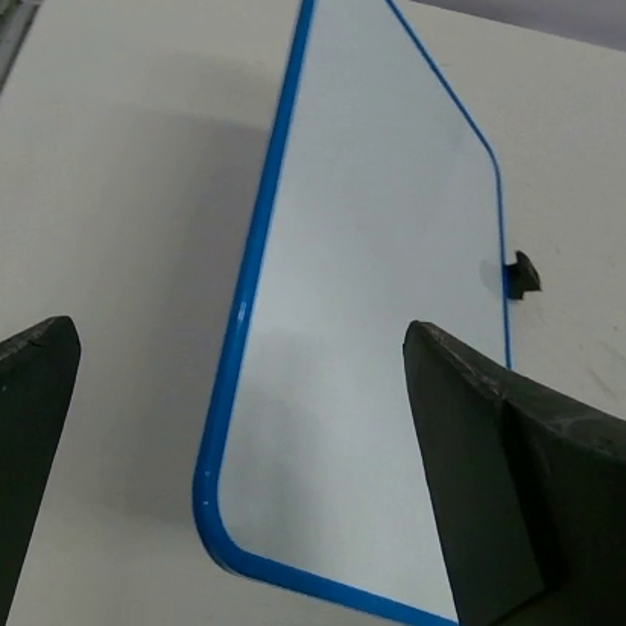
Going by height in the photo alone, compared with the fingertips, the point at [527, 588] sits lower.
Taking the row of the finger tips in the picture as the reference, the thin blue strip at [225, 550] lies below it.
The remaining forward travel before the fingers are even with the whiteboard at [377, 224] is 9cm.
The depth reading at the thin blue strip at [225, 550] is 14cm.
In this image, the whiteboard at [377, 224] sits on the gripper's right.
